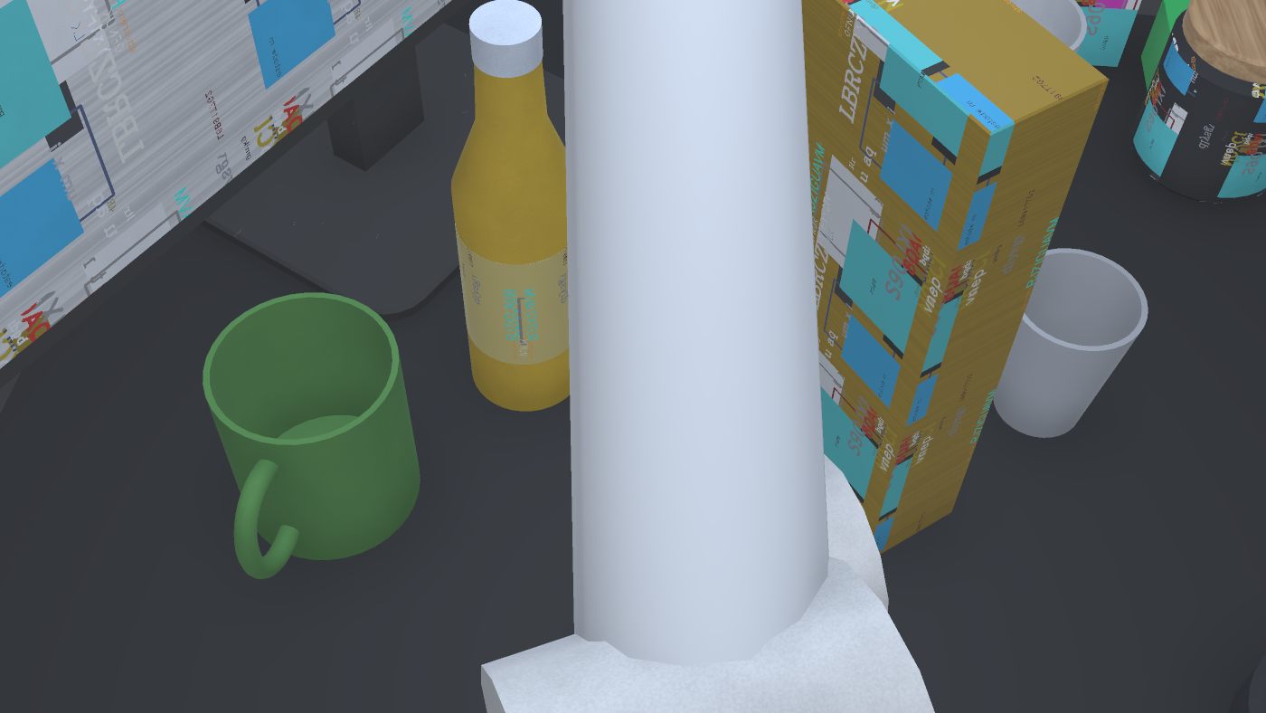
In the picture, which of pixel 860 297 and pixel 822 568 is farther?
pixel 860 297

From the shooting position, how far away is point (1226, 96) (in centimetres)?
78.8

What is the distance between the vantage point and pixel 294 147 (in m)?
0.853

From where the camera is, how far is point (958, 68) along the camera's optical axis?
49.3 cm

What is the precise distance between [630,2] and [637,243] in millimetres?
61

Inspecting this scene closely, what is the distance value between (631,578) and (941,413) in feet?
1.057

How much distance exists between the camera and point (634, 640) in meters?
0.321

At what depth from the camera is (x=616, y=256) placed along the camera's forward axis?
1.109 ft

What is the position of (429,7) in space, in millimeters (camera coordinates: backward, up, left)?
(-802, 198, 116)

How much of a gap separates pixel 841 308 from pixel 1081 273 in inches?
6.95

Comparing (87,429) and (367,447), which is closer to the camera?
(367,447)

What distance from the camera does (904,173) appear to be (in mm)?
525

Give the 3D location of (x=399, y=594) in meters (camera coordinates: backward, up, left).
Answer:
(-0.677, -0.114, 0.112)

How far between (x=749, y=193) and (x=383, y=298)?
1.551 feet

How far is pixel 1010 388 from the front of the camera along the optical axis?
72.5 cm

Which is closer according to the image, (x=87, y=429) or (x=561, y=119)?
(x=87, y=429)

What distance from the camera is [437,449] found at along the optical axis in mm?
730
